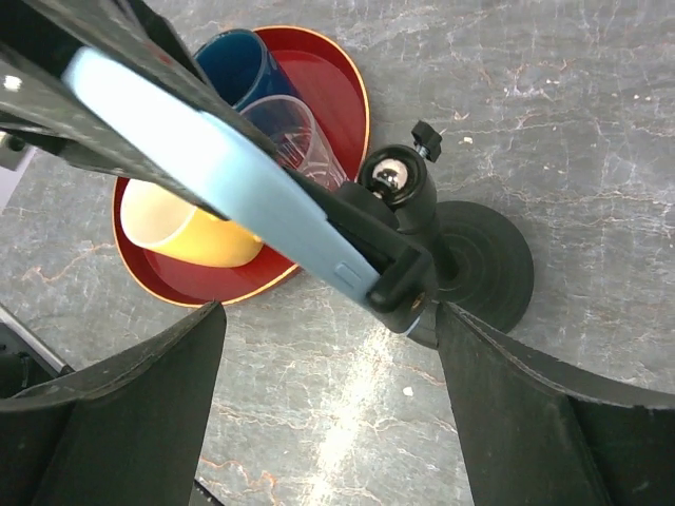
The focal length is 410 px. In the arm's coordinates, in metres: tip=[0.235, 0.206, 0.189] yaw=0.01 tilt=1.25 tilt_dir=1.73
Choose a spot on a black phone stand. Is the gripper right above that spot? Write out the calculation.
Black phone stand: pixel (480, 264)
Spot straight below the gripper: (429, 357)
Offset right in the image ≈ 0.044 m
Offset up in the image ≈ 0.060 m
Image right, in the arm's axes = (cos(yaw), sin(yaw)) = (cos(0.01), sin(0.01)) = (1.000, 0.010)
Image up, in the arm's axes = (-sin(yaw), cos(yaw)) = (-0.010, 1.000)
Move = offset right × image right + offset up × image up = 0.044 × (1.000, 0.010) + 0.060 × (-0.010, 1.000) = (0.043, 0.060) m
Target = tip + move = (0.235, 0.206) + (0.043, 0.060) = (0.278, 0.266) m
Distance to move = √(0.043² + 0.060²) = 0.074 m
Lined up (within 0.02 m)? 0.074 ≥ 0.02, so no
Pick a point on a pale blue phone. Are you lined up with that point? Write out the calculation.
Pale blue phone: pixel (227, 169)
Spot straight below the gripper: (429, 357)
Offset right in the image ≈ 0.019 m (measured in the arm's xy plane; from this camera angle, the point appears left of the landing spot)
Offset up in the image ≈ 0.006 m
Image right, in the arm's axes = (cos(yaw), sin(yaw)) = (cos(0.01), sin(0.01)) = (1.000, 0.010)
Image up, in the arm's axes = (-sin(yaw), cos(yaw)) = (-0.010, 1.000)
Move = offset right × image right + offset up × image up = 0.019 × (1.000, 0.010) + 0.006 × (-0.010, 1.000) = (0.019, 0.006) m
Target = tip + move = (0.235, 0.206) + (0.019, 0.006) = (0.254, 0.212) m
Distance to move = √(0.019² + 0.006²) = 0.01992 m
Lined up (within 0.02 m)? 0.01992 < 0.02, so yes
